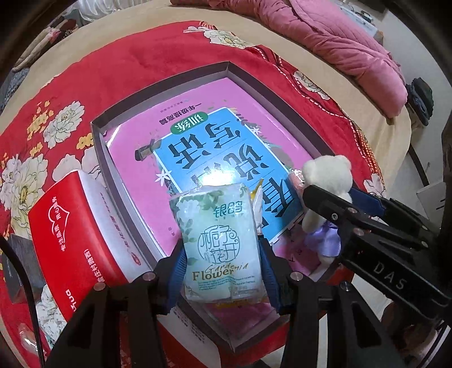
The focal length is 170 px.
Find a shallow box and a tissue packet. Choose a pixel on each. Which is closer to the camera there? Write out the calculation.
Shallow box: pixel (97, 132), depth ~ 16.1 cm
Tissue packet: pixel (219, 243), depth ~ 9.5 cm
Compare the depths: 9.5 < 16.1
Closer to the camera: tissue packet
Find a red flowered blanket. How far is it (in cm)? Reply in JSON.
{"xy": [146, 70], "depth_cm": 23.1}
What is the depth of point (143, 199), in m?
0.17
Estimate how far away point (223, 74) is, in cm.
22.7
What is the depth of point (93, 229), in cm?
8.2
